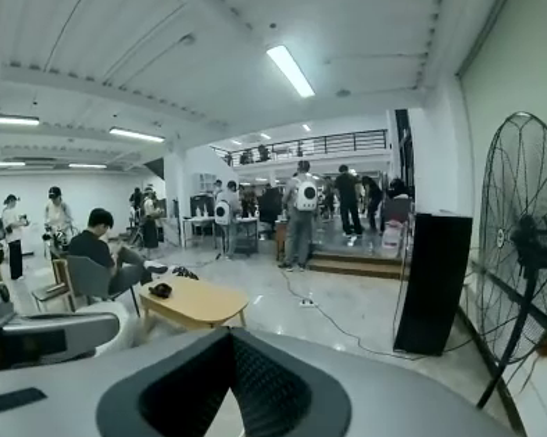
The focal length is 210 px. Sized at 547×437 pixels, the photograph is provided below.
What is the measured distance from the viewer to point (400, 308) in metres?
1.602

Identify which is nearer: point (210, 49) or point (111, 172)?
point (210, 49)

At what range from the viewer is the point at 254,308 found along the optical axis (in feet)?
7.401

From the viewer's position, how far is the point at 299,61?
2.406 m

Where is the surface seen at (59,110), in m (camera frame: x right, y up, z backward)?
(-3.478, 1.937, -2.218)

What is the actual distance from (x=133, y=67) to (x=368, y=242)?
4921 millimetres

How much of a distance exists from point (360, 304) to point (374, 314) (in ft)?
0.776

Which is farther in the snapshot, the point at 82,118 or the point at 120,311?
the point at 82,118

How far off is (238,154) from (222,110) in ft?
8.317

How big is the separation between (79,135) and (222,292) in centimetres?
455.9

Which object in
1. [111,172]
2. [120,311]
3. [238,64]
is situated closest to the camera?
[120,311]

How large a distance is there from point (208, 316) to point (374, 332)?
1532mm

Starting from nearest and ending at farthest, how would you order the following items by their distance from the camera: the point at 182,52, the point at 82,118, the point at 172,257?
the point at 182,52
the point at 82,118
the point at 172,257

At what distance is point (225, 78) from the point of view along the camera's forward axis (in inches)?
104.03

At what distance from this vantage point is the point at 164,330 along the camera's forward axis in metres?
1.713

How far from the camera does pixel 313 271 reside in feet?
11.341

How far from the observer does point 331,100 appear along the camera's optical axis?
3.561 metres

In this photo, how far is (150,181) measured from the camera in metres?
5.949

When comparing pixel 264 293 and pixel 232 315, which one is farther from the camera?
pixel 264 293

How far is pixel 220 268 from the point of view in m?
3.596

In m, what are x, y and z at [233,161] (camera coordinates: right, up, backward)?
(-1.162, 1.739, -6.207)

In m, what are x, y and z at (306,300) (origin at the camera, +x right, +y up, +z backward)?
(0.401, -0.950, -2.386)

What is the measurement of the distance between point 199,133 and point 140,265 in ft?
12.769
